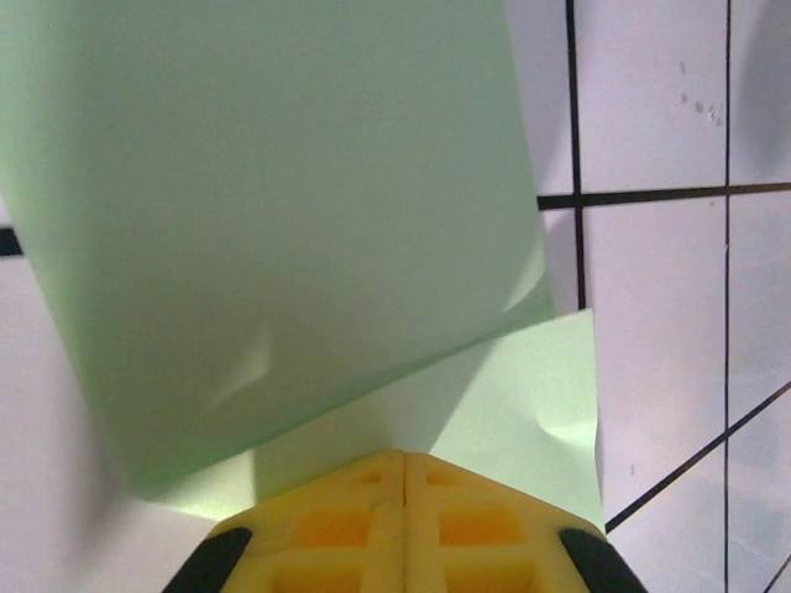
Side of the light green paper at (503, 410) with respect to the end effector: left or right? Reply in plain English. To reach the light green paper at (503, 410), the hand has to go right.
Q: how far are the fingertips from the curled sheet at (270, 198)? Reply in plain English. The curled sheet at (270, 198) sits 6 cm from the gripper's fingertips.
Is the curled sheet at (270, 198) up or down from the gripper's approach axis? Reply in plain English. In the end effector's frame, pointing straight at the curled sheet at (270, 198) requires the gripper to move up.
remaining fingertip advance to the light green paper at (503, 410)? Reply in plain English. In the pointing direction, the distance still to close between the jaws and the light green paper at (503, 410) is 2 cm.
